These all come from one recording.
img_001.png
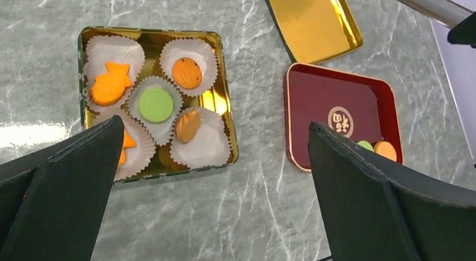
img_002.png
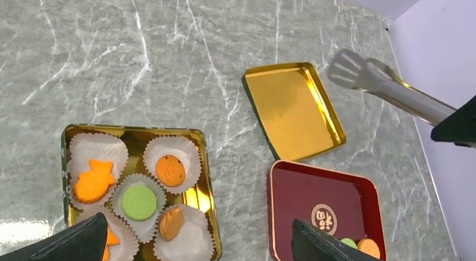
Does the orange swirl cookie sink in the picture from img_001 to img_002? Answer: yes
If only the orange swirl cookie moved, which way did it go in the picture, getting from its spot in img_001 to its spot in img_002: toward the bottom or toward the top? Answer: toward the bottom
